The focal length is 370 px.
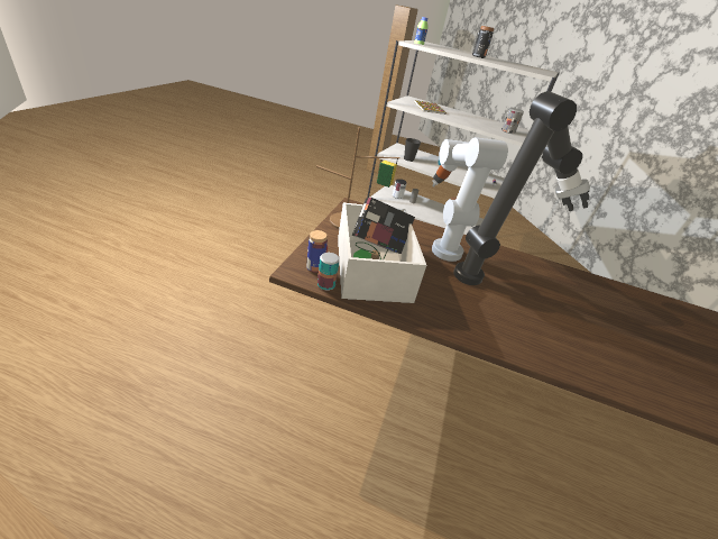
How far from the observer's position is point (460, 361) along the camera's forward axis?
84.92 inches

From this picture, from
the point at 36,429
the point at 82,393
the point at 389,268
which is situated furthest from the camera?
the point at 82,393

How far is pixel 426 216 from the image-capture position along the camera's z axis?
2260mm

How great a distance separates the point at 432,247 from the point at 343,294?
53.6 centimetres

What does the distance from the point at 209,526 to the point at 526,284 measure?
1527 mm

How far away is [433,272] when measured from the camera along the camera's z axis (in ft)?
4.828

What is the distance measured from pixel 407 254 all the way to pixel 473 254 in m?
0.251

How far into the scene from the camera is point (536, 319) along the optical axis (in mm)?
1337

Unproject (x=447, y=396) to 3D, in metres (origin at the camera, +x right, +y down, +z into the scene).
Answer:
(0.468, 0.677, 1.943)

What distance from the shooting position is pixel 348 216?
1.486 meters

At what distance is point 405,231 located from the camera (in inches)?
55.27

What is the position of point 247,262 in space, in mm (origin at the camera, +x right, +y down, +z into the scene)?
(-786, -51, 2574)

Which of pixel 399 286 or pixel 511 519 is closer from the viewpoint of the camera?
pixel 399 286

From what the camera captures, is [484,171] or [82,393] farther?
[82,393]

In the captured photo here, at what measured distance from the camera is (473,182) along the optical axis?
1.352 meters

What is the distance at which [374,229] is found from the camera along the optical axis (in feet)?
4.469

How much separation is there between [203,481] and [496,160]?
1.651 m
